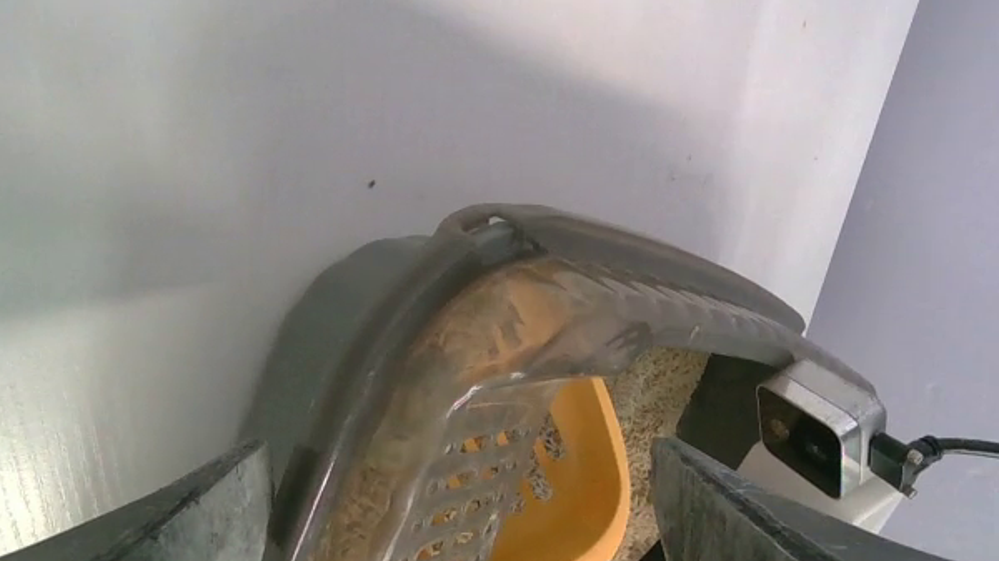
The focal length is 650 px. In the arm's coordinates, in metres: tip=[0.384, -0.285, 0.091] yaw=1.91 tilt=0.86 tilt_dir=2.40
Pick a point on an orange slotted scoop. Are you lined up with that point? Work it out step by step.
Orange slotted scoop: at (560, 543)
Spot straight below the gripper: (278, 349)
Error right in the picture ≈ 0.054 m
Error up in the picture ≈ -0.069 m
Picture right, in the arm's axes = (cos(yaw), sin(yaw)) = (cos(1.91), sin(1.91)) = (-0.333, 0.943)
Picture up, in the arm's axes = (-sin(yaw), cos(yaw)) = (-0.943, -0.333)
Move = error right · picture right + error up · picture up = 0.054 · (-0.333, 0.943) + (-0.069) · (-0.943, -0.333) = (0.047, 0.074) m
Goal = tip + move = (0.384, -0.285) + (0.047, 0.074) = (0.431, -0.211) m
Distance to move = √(0.047² + 0.074²) = 0.088 m
Lined up (within 0.02 m)? 0.088 ≥ 0.02, so no
